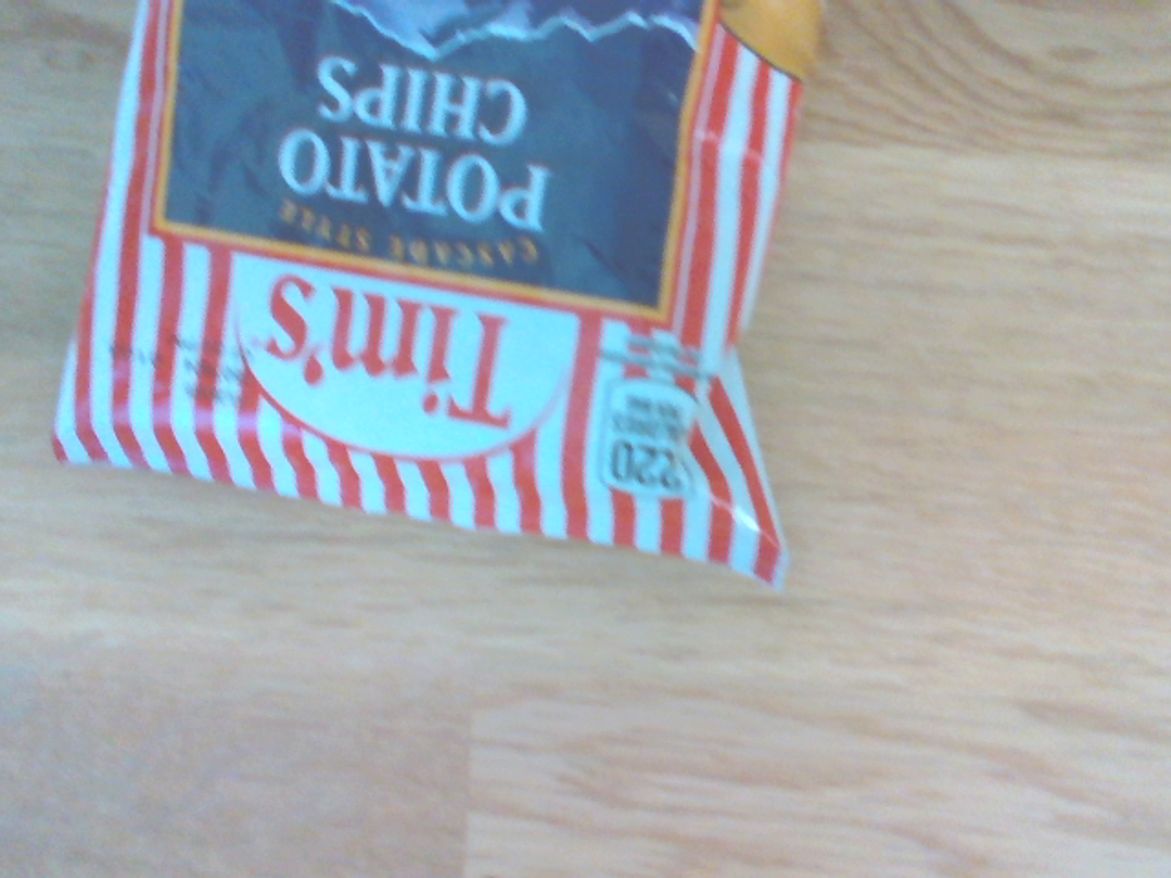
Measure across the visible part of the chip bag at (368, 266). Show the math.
Actual size ≈ 11.5 cm
Edges: (95, 250), (756, 290)
Size in the image = √((756 − 95)² + (290 − 250)²) = 662 px
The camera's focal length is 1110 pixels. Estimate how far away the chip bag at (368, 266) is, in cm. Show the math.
Depth = focal length × actual size / size in the image = 1110 × 11.5 / 662 = 19.3 cm
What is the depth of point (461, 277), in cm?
18.5
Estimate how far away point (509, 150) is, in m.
0.185
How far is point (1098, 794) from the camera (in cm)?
20.6
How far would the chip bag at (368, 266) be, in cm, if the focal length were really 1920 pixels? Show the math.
Depth = focal length × actual size / size in the image = 1920 × 11.5 / 662 = 33.4 cm
